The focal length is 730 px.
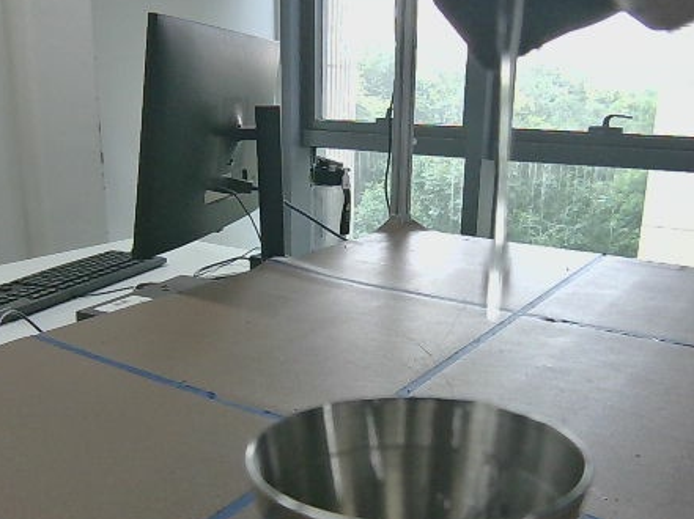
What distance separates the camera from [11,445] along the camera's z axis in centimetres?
54.9

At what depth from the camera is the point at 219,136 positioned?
1153 mm

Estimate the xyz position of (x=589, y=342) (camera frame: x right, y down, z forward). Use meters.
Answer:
(0.267, 0.091, 0.803)

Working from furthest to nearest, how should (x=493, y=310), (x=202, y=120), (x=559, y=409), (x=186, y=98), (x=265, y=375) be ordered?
(x=202, y=120) → (x=186, y=98) → (x=493, y=310) → (x=265, y=375) → (x=559, y=409)

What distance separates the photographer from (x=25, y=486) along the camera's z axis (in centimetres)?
49.3

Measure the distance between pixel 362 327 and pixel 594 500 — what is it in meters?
0.387

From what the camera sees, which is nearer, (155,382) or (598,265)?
(155,382)

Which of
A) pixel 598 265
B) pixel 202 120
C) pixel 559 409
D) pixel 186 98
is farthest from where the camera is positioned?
pixel 598 265

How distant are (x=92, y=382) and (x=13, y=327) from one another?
1.728 feet

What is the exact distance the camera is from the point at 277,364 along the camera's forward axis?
2.373 feet

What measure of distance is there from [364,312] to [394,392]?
240 mm

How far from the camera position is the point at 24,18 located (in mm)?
2377

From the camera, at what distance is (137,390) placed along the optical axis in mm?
652

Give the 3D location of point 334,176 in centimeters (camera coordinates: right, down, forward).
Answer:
(-2.3, -15.2, 136.3)

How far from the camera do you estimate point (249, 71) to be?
4.003ft

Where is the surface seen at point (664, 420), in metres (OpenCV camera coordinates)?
(0.270, 0.137, 0.616)

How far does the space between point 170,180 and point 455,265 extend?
1.464 feet

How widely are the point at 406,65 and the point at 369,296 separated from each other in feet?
1.771

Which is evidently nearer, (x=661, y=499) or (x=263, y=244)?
(x=661, y=499)

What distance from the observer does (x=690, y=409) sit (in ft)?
2.093

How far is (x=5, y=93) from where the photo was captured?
8.162 feet

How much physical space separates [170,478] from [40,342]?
331 millimetres

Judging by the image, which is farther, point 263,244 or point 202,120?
point 263,244
